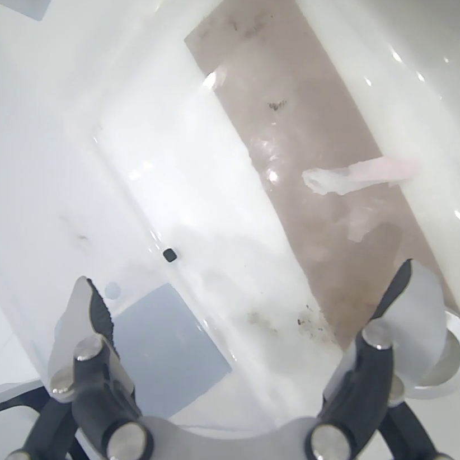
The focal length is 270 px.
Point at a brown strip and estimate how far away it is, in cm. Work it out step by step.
Position in the image: (295, 92)
Endpoints: (263, 188), (371, 133)
Size in pixels = sqrt((371 - 263)^2 + (188 - 133)^2) = 121 px
Actual size: about 5.9 cm
Distance = focal length * actual size / size in pixels = 270 * 5.9 / 121 = 13.2 cm
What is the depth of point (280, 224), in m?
0.152
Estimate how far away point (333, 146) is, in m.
0.134
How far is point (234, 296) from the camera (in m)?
0.173
